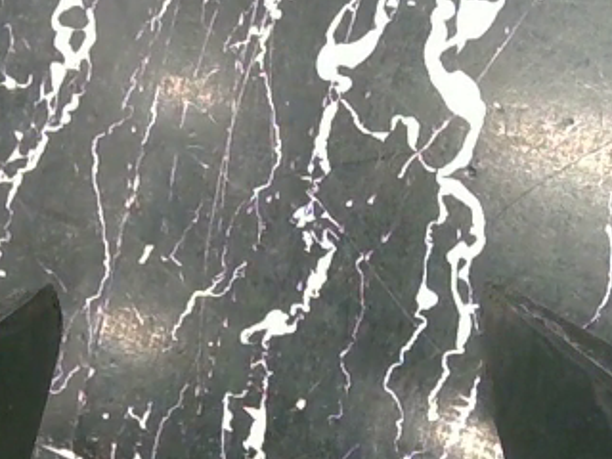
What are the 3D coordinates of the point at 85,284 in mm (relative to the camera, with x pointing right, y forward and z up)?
(-93, 311, -23)

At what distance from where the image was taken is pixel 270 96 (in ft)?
0.934

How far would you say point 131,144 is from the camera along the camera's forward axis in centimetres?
30.7

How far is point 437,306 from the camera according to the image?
0.257m

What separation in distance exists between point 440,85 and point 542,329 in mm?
156

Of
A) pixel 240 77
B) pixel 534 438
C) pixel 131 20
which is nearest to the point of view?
pixel 534 438

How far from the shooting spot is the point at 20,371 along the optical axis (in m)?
0.125

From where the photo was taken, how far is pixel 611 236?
238 millimetres

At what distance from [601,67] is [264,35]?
4.79 inches

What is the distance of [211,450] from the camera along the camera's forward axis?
28.5cm

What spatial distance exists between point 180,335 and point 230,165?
6.9cm

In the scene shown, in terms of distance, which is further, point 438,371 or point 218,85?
point 218,85

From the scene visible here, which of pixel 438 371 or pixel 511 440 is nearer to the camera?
pixel 511 440

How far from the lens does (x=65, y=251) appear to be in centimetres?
31.6

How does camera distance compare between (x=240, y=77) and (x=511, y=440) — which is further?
(x=240, y=77)

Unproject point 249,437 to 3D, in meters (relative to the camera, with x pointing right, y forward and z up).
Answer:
(-0.021, 0.279, -0.077)

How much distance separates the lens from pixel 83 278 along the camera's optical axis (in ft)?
1.023

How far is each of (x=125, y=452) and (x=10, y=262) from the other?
0.098m

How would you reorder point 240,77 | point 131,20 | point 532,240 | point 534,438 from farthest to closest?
point 131,20 → point 240,77 → point 532,240 → point 534,438

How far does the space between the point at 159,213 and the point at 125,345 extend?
55 millimetres

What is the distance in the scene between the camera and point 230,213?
0.288 meters

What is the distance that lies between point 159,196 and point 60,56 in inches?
3.28

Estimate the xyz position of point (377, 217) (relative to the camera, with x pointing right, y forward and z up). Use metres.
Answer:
(0.025, 0.266, 0.005)
